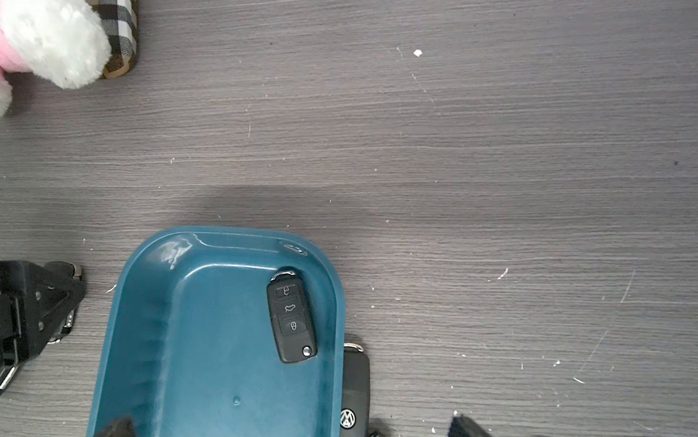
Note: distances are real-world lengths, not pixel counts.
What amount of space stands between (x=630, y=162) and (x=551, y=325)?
0.152 m

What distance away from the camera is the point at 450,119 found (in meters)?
0.331

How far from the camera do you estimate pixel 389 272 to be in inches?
11.29

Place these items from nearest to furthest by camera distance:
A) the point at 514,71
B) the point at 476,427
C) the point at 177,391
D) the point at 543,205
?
the point at 476,427 → the point at 177,391 → the point at 543,205 → the point at 514,71

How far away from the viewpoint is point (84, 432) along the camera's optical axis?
0.241m

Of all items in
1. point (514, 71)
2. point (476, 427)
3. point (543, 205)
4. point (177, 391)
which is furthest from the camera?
point (514, 71)

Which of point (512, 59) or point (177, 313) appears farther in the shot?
point (512, 59)

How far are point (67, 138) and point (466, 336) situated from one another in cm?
43.4

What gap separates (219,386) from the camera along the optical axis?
25.1 centimetres

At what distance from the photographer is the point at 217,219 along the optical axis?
0.971ft

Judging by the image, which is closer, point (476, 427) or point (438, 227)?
point (476, 427)

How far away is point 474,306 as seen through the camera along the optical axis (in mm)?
281

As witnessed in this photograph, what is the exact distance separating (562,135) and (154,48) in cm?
42.0

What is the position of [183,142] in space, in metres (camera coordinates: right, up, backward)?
(-0.171, 0.072, -0.318)

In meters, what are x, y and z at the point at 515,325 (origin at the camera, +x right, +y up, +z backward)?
(0.131, -0.082, -0.278)

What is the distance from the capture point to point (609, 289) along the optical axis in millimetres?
288

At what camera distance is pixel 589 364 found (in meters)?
0.272

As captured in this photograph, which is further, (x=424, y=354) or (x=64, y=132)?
(x=64, y=132)

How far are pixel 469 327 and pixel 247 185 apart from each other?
0.749ft

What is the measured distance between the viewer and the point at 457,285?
28.5 cm

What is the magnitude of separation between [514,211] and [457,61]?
15.0cm

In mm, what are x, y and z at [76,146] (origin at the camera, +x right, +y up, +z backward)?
(-292, 72, -314)

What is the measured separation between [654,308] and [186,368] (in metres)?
0.379
